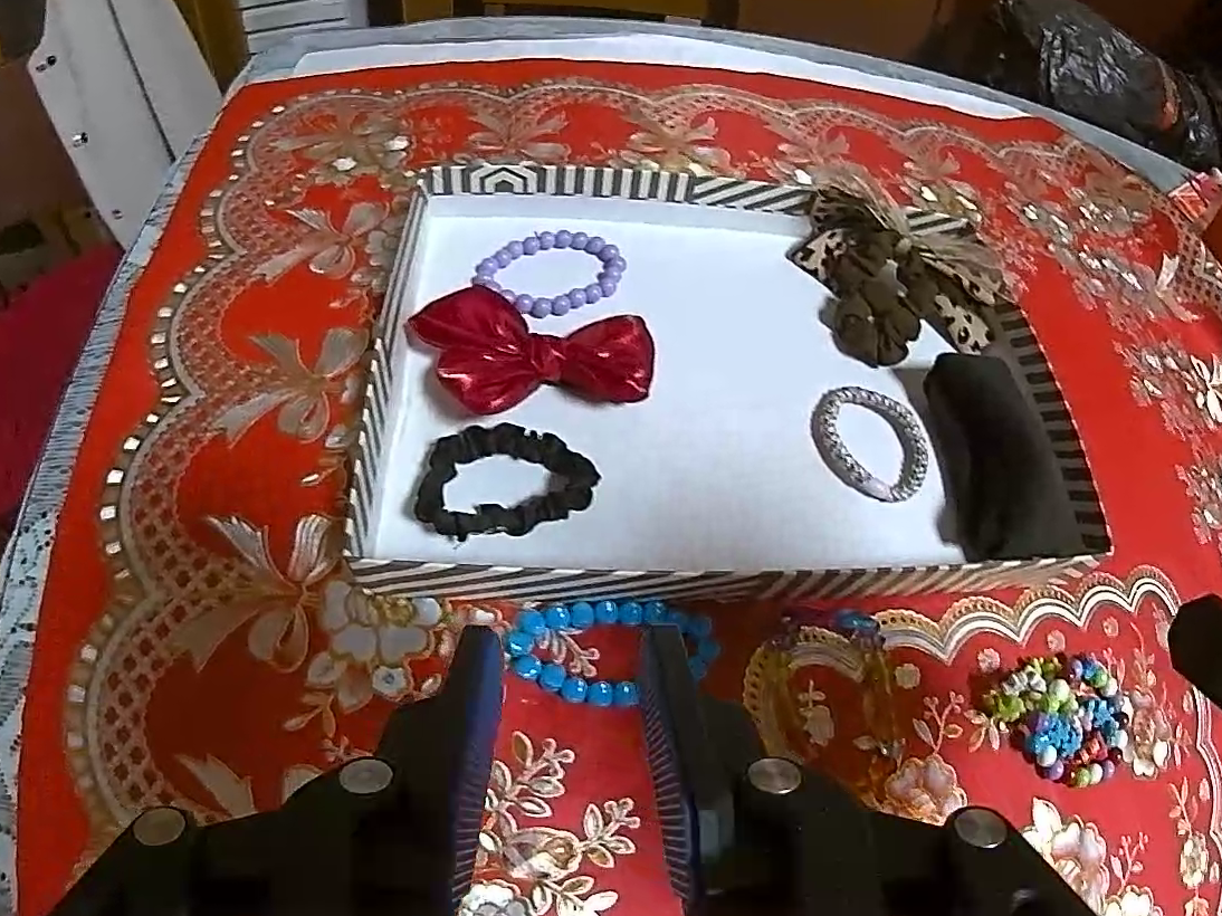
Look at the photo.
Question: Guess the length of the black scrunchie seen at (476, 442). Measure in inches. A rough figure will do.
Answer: around 3 in

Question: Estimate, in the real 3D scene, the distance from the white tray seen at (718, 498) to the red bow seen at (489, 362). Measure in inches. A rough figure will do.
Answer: around 4 in

